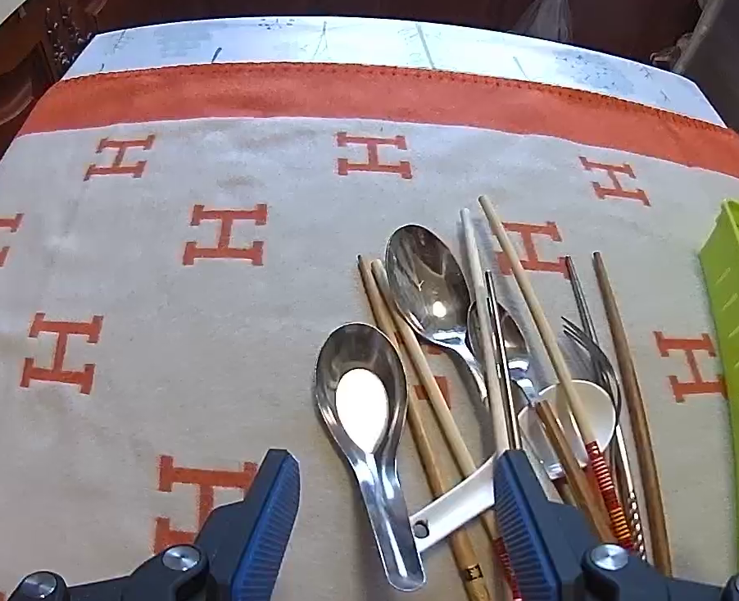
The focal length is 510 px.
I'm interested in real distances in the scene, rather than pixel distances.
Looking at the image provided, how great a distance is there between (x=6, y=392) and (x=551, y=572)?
26.4cm

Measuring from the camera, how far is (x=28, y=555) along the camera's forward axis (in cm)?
17.1

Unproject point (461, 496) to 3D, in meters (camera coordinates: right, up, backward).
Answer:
(0.037, -0.079, -0.191)

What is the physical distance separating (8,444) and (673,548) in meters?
0.334

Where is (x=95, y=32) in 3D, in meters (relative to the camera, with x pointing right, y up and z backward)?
(-0.387, 0.376, -0.557)

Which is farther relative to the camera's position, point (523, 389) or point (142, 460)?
point (523, 389)

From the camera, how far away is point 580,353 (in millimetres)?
251

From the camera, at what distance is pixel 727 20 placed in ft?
2.302

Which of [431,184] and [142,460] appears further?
[431,184]

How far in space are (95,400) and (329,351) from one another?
11.9 centimetres

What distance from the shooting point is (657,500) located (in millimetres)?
201

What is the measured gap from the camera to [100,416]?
0.698ft

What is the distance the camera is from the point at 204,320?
0.246 metres

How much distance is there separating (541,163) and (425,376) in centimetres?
19.0

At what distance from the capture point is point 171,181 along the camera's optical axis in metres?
0.298

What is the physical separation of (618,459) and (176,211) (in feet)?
0.915

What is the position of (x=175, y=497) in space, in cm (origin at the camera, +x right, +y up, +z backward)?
(-8.5, -8.4, -19.6)

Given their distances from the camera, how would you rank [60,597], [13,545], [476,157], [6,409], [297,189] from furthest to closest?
[476,157] → [297,189] → [6,409] → [13,545] → [60,597]

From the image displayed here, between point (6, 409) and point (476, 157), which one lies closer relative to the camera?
point (6, 409)

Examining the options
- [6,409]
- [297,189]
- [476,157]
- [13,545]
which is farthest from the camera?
[476,157]

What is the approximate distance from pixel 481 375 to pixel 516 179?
151mm

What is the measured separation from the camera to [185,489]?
0.653ft

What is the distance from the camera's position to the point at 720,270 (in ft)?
0.872
